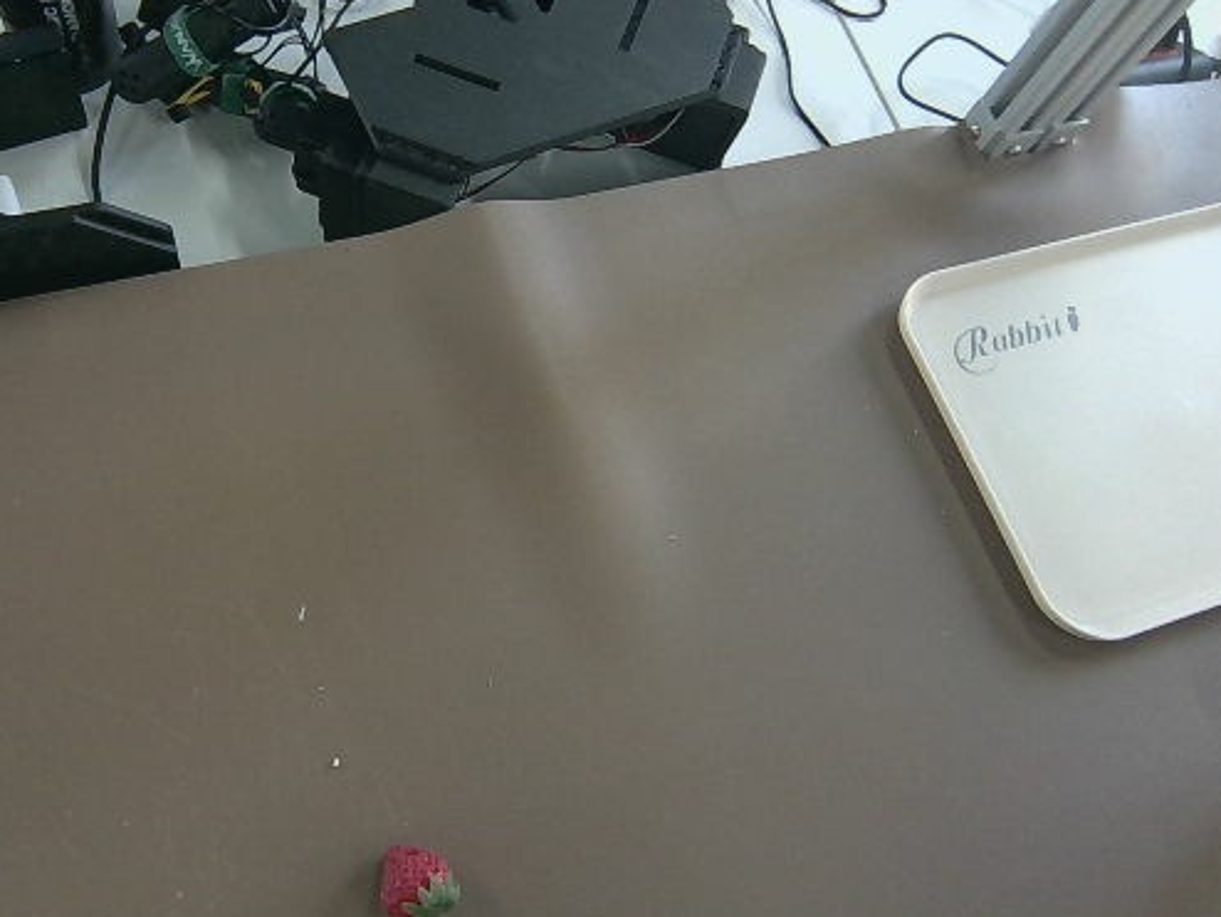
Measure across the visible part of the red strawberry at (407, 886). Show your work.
Physical size ≈ 3.4 cm
Endpoints: (380, 883), (459, 894)
Size in the image = √((459 - 380)² + (894 - 883)²) = 80 px
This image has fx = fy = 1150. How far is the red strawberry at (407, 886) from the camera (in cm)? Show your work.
Depth = focal length × physical size / size in the image = 1150 × 3.4 / 80 = 48.9 cm
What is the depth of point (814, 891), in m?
0.526
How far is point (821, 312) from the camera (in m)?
0.655
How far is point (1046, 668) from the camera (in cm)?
58.2
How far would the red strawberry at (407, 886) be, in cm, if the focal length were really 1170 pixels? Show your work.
Depth = focal length × physical size / size in the image = 1170 × 3.4 / 80 = 49.7 cm
